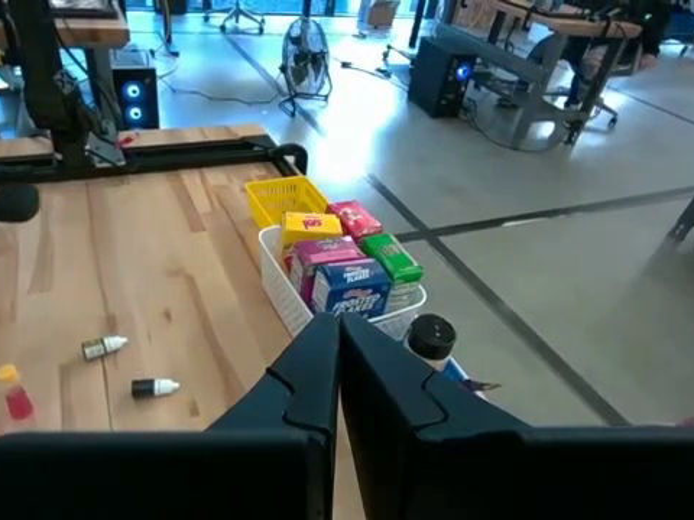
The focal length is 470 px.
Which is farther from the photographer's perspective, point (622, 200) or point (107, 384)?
point (622, 200)

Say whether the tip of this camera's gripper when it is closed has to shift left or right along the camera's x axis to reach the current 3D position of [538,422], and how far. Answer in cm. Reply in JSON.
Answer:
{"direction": "right", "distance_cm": 62.1}

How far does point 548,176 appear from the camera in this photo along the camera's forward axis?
310.7 cm

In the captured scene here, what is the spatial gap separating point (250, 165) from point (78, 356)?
0.51 m

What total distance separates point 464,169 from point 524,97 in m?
0.79

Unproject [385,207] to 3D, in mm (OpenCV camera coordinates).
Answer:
(192, -277, 2499)

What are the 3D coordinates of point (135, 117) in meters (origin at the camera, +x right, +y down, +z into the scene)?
(-1.099, -0.739, 2.335)

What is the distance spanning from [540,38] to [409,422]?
3.85 meters

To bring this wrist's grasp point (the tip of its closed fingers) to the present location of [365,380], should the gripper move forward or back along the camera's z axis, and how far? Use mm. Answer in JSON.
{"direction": "back", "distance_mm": 29}

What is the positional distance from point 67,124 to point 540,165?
3.06 m

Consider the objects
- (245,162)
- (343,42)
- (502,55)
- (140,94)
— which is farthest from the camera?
(343,42)

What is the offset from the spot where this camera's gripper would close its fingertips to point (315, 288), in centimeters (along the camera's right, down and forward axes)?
(-3.5, 1.2, 39.6)

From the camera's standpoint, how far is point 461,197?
271.3cm

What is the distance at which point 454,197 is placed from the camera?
8.853ft

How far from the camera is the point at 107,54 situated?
1661 millimetres

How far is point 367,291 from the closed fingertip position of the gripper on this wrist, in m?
0.39

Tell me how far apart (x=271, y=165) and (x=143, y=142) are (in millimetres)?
252

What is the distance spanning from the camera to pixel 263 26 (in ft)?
15.98

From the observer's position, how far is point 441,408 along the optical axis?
6.5cm

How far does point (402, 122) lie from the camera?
3.45m

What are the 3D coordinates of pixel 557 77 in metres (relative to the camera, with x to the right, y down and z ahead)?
(1.479, -1.297, 3.460)

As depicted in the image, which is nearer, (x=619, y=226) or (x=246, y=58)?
(x=619, y=226)

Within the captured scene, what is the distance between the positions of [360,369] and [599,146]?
4079 millimetres

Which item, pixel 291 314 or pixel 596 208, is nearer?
pixel 291 314

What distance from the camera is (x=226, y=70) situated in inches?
148.34

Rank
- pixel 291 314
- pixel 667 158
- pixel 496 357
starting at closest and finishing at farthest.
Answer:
1. pixel 291 314
2. pixel 496 357
3. pixel 667 158

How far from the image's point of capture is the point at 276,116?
319.2 cm
